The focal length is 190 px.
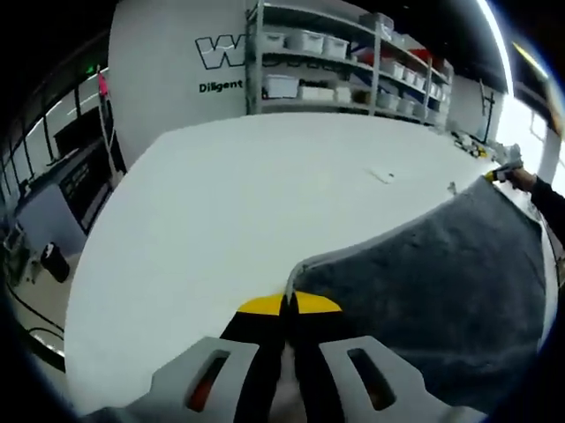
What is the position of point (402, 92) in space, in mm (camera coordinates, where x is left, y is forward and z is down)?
(-2420, 2735, -2471)

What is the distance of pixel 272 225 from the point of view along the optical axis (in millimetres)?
187

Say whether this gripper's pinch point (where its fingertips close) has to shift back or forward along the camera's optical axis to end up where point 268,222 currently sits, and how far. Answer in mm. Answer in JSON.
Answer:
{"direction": "forward", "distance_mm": 66}

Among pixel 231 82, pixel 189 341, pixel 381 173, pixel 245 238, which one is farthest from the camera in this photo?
pixel 231 82

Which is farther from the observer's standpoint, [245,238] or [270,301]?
[245,238]

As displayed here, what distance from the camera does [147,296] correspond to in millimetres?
113

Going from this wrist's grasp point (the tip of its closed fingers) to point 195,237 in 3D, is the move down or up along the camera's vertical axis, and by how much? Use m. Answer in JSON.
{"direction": "up", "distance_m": 0.024}

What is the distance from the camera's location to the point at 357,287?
0.406 ft

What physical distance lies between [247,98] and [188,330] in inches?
96.38

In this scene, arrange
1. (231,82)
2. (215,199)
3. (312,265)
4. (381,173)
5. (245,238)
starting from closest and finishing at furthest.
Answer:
(312,265), (245,238), (215,199), (381,173), (231,82)

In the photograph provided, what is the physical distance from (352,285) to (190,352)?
0.115 meters

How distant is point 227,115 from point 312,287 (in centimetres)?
242.8

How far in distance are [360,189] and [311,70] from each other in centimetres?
266.1

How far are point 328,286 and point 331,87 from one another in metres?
2.731

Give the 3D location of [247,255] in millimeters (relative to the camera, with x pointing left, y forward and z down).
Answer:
(33, 157, 38)

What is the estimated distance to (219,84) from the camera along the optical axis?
1777 millimetres

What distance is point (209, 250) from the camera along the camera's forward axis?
15.9cm

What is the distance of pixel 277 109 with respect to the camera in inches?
86.81

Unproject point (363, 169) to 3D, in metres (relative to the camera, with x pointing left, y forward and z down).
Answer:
(-0.134, 0.298, -0.071)

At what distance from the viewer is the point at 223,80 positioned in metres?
1.769

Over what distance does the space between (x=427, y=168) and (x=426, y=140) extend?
460mm

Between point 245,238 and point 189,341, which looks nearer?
point 189,341

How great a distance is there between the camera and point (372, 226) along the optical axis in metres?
0.187

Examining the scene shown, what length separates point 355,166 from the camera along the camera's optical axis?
1.005ft

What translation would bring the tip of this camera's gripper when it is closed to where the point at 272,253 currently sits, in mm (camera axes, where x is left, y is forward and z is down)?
(9, 35, -14)

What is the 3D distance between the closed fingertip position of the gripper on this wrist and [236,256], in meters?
0.052
